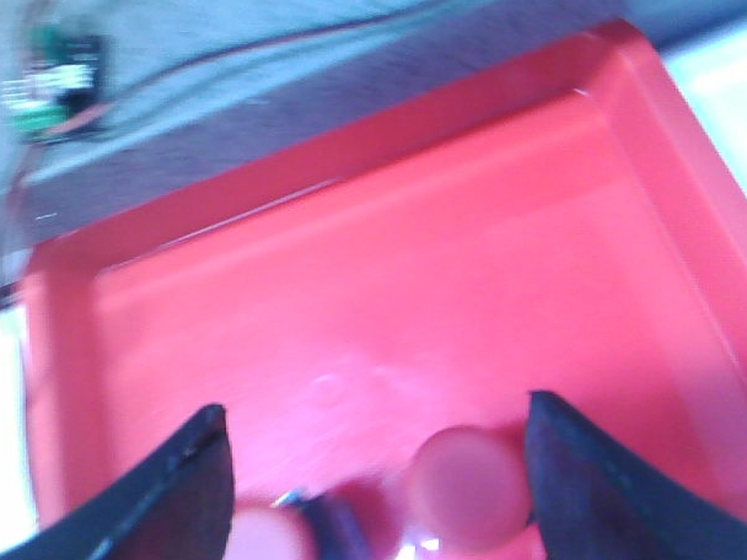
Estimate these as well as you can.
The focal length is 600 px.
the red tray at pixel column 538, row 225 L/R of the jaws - Right.
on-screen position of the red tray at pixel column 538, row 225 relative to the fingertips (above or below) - Above.
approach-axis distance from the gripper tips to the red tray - 7.2 inches.
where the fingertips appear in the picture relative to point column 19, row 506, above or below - Above.
